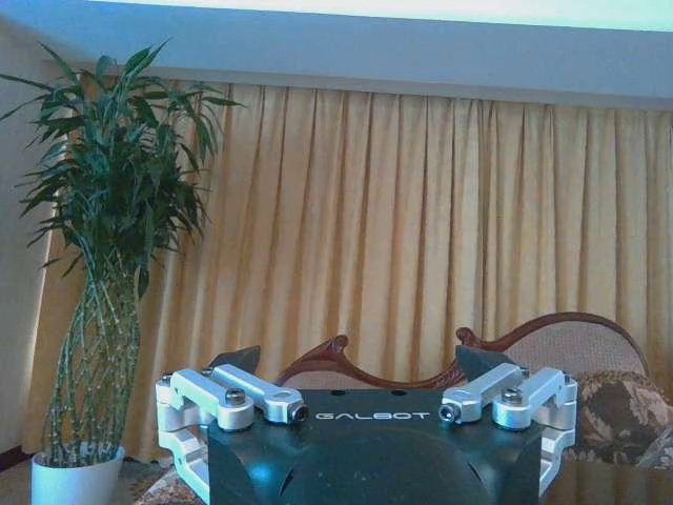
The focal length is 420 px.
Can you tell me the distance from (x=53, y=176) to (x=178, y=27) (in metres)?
0.91

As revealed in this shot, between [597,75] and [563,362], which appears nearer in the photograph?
[563,362]

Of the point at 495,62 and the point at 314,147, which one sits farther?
the point at 314,147

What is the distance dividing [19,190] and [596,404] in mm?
2891

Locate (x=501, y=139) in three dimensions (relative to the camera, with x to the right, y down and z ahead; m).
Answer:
(0.989, -0.719, 2.509)

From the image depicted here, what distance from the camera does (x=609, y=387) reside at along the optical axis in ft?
5.03

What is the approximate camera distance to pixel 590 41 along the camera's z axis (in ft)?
5.95

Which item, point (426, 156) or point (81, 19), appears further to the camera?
point (426, 156)

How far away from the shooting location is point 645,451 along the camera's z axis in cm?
144.4

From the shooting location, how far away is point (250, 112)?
2.53 meters

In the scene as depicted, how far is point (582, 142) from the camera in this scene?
2511mm

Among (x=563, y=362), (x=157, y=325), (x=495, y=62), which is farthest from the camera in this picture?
(x=157, y=325)

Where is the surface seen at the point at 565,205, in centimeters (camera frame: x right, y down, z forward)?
(135.6, -31.2, 246.4)

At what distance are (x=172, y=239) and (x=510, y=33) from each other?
200.1 cm

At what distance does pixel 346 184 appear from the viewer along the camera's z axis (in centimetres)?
247.8

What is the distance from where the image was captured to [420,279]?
7.856 ft

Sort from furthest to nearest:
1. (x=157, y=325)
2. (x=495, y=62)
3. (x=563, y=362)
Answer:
(x=157, y=325) → (x=495, y=62) → (x=563, y=362)

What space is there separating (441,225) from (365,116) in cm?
81.0

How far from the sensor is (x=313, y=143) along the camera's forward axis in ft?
8.24

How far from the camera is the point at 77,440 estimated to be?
177.1 centimetres

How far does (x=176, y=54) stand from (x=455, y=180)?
1.70m

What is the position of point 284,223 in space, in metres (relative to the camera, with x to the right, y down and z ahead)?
(-0.318, -0.203, 2.459)

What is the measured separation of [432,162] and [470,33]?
0.78m
